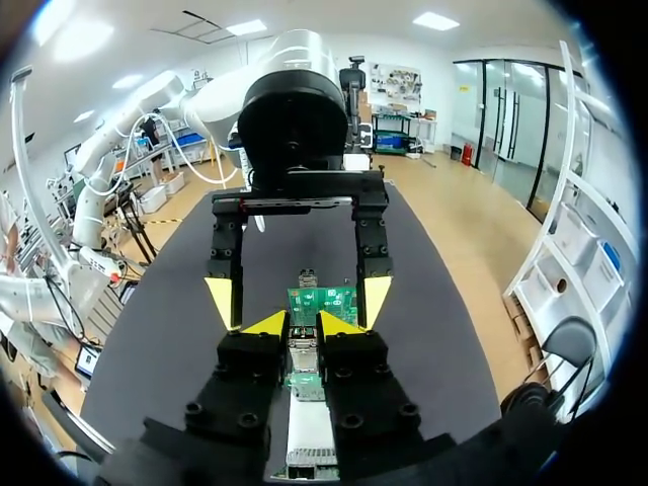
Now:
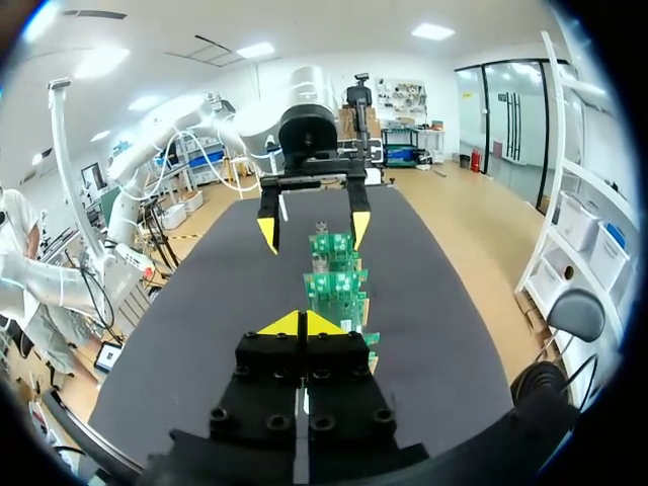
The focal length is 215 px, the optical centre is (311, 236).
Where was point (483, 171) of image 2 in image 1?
[474, 165]
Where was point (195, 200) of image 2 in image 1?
[176, 182]
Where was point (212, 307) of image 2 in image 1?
[176, 338]
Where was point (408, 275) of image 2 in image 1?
[411, 308]
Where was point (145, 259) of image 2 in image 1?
[110, 263]
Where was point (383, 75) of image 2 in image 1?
[378, 60]
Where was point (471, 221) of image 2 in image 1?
[461, 216]
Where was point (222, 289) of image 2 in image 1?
[187, 314]
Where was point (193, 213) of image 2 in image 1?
[174, 195]
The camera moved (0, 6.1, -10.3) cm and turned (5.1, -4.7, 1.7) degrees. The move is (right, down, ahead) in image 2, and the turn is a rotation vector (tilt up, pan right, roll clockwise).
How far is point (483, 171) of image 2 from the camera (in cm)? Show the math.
Match in image 1: (474, 165)
Lens distortion: too large to triangulate
Depth by eye ~ 304.5 cm
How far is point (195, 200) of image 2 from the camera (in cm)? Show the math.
Match in image 1: (176, 182)
Lens distortion: too large to triangulate
Depth by eye ~ 317.2 cm
